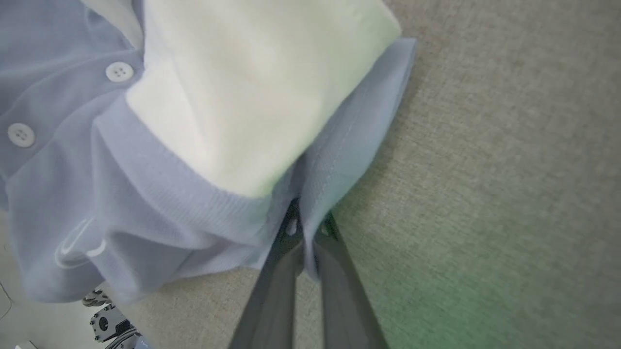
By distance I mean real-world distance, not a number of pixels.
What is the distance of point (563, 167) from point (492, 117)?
0.092 ft

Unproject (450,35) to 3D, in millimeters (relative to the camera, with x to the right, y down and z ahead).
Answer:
(54, -53, 89)

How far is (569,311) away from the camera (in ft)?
0.229

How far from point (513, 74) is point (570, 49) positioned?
0.071ft

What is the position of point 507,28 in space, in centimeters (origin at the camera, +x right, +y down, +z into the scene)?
(7.3, -5.4, 8.4)

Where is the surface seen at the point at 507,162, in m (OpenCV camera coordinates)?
(0.069, -0.004, 0.081)

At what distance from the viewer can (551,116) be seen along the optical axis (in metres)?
0.079

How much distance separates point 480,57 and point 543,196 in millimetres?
53

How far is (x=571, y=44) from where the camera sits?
0.079 meters

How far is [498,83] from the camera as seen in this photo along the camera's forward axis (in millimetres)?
84

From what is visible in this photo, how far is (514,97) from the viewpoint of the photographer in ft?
0.270

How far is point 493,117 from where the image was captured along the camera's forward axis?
0.084 metres

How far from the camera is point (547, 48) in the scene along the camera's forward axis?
3.17 inches

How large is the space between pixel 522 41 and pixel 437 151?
0.050m

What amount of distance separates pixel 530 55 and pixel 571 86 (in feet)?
0.057

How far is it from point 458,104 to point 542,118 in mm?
27

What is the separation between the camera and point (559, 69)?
7.9 centimetres

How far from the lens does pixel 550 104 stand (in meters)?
0.079
